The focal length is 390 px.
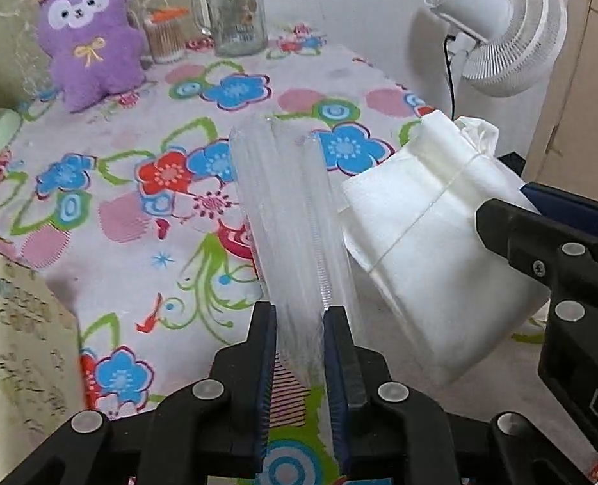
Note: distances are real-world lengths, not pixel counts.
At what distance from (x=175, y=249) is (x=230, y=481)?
17.1cm

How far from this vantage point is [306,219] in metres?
0.140

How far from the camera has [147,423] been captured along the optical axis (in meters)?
0.073

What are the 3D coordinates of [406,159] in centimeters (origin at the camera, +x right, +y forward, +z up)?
(4.2, 14.8, 3.2)

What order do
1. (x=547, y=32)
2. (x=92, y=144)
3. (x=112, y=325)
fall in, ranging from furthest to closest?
(x=547, y=32)
(x=92, y=144)
(x=112, y=325)

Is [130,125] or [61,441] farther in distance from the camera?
[130,125]

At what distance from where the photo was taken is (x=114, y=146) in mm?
389

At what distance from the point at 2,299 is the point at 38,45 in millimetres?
540

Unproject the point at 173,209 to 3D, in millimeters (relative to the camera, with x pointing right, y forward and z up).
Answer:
(-104, 316, 27)

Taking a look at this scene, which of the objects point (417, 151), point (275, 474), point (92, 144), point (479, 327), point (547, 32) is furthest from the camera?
point (547, 32)

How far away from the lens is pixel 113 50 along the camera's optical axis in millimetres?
431

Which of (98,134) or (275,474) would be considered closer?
(275,474)

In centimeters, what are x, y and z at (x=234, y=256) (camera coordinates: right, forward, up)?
(-4.7, 28.1, -1.0)

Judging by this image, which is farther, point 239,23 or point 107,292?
point 239,23

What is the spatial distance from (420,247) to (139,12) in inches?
23.97

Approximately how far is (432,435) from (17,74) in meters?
0.713

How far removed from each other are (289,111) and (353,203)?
0.936 ft

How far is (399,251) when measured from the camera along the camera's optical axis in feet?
0.453

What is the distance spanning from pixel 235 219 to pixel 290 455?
18.1 centimetres

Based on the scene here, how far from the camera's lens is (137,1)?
0.503 metres

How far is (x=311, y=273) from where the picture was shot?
13.6 centimetres

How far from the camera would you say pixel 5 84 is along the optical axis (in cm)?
48.1

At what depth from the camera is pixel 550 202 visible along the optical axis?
0.397ft
